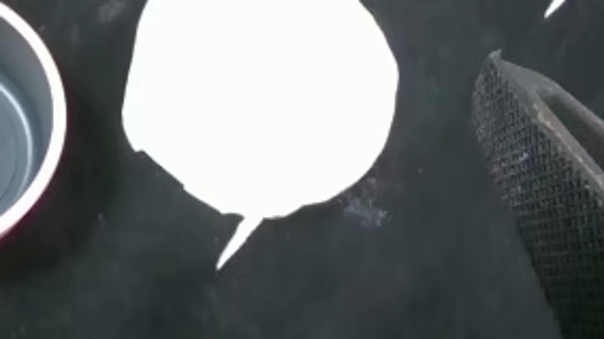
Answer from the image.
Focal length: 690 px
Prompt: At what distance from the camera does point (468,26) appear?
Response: 34.5 cm

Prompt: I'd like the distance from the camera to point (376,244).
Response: 29.7 cm

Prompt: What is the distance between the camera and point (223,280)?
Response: 26.5 cm

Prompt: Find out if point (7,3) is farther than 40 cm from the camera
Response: no

